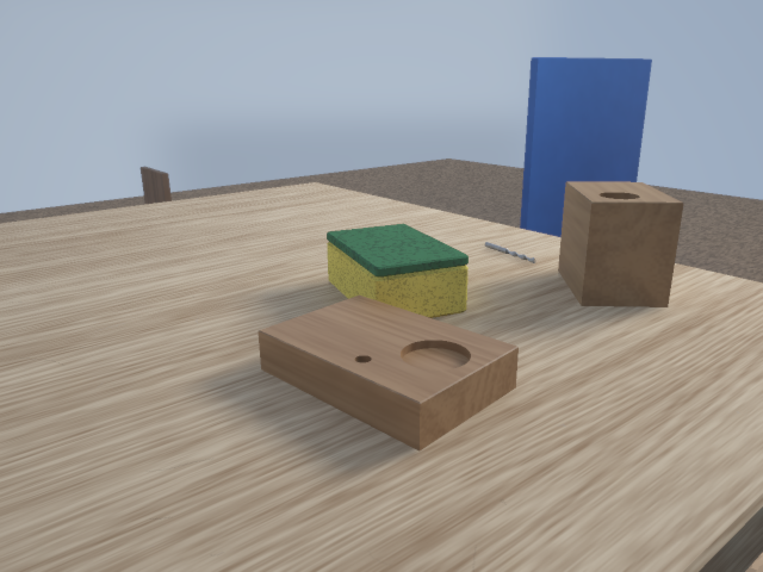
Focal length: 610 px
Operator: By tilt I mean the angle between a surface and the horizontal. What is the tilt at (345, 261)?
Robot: About 88 degrees
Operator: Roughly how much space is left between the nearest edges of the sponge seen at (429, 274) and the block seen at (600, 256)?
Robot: About 72 millimeters
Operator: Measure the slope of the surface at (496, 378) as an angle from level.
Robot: About 90 degrees
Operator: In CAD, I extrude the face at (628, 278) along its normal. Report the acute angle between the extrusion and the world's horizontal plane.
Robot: About 0 degrees
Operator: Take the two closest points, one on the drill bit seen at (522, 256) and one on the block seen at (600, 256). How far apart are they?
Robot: About 22 millimeters
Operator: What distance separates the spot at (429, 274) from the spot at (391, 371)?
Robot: About 109 millimeters
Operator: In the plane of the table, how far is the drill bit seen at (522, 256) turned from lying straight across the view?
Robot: About 60 degrees
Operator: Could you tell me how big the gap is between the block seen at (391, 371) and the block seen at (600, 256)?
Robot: About 118 millimeters
